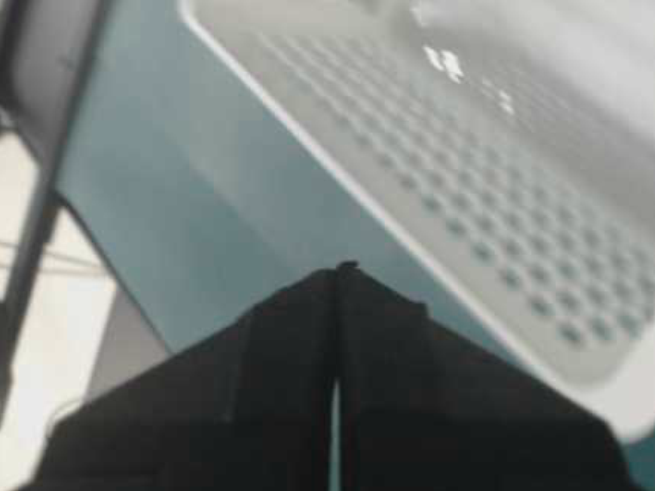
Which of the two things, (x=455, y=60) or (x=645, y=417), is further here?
(x=455, y=60)

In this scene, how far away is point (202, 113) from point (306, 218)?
12.1cm

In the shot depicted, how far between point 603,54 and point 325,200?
0.584 ft

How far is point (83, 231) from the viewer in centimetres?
73.4

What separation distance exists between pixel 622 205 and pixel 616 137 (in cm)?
2.8

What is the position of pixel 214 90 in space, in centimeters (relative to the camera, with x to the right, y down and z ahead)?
(-7.0, -9.6, 61.7)

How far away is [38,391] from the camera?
2279 millimetres

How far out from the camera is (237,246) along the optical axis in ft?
1.955

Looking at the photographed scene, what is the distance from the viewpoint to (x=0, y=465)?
2.445 meters

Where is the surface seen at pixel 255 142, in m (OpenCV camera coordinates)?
(-0.042, -0.061, 0.587)

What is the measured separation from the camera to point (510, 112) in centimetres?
44.8

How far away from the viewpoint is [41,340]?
2.268 m

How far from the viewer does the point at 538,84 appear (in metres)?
0.441

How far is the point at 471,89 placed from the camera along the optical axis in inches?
18.21

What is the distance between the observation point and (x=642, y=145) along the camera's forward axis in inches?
15.92

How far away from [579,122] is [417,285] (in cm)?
11.5

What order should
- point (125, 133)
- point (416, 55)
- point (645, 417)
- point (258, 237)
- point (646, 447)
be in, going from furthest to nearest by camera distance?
point (125, 133) > point (258, 237) > point (416, 55) > point (646, 447) > point (645, 417)

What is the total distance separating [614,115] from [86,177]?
0.433 m

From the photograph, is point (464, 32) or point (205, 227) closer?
point (464, 32)

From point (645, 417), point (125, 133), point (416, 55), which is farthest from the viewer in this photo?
point (125, 133)

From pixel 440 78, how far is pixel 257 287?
0.178 metres

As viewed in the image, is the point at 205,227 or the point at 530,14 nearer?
the point at 530,14

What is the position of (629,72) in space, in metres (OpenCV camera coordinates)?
(0.123, -0.070, 0.409)
